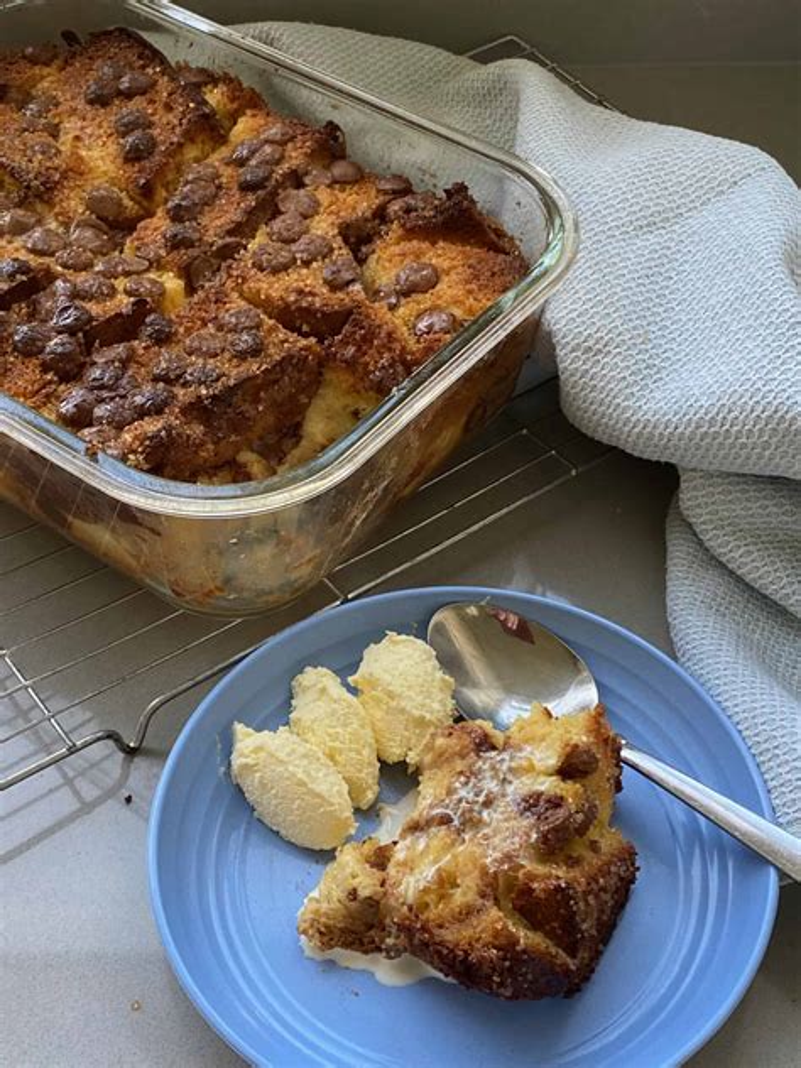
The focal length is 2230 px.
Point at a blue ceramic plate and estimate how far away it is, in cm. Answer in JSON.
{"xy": [433, 1018], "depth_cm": 72.7}
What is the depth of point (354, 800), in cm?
77.9
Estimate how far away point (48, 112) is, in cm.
95.2
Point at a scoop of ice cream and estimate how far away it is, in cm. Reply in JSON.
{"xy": [337, 730], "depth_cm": 78.1}
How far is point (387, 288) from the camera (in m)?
0.877
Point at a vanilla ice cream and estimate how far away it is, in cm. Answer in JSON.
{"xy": [403, 695], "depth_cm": 79.1}
